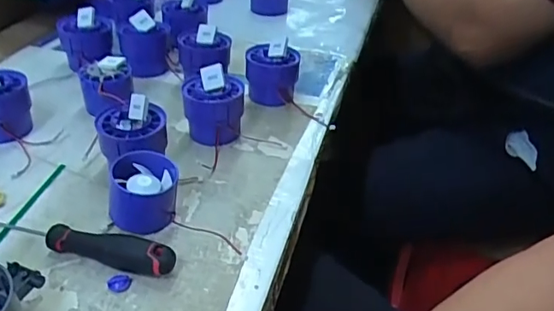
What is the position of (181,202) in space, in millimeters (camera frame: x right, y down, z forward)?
(-76, 38, 415)

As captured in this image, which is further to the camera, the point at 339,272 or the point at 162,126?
the point at 339,272

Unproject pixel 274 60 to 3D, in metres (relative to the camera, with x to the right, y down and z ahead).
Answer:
(-0.003, -0.096, 0.524)

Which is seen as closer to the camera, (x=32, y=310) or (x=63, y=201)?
(x=32, y=310)

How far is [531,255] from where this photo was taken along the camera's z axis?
0.34 metres

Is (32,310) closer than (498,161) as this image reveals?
Yes

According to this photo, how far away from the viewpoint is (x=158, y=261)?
34.0cm

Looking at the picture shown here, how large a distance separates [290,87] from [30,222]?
0.903 ft

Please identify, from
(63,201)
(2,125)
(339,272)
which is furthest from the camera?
(339,272)

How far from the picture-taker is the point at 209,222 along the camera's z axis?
39.8 centimetres

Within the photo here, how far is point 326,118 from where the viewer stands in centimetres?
52.5

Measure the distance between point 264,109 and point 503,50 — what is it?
1.237 feet

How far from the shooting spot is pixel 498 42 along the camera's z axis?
0.69 metres

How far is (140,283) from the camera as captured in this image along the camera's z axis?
13.65 inches

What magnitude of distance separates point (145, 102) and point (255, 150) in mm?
111

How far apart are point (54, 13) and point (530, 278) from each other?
2.117 ft

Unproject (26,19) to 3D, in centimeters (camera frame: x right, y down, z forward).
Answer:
(-33.3, -18.1, 68.8)

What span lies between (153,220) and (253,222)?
0.07 meters

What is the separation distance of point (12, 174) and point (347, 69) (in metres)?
0.39

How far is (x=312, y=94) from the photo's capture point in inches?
21.87

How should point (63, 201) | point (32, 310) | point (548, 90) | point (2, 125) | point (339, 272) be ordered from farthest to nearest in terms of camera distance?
1. point (548, 90)
2. point (339, 272)
3. point (2, 125)
4. point (63, 201)
5. point (32, 310)

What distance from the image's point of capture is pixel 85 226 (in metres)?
0.38

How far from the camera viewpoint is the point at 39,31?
68.6cm
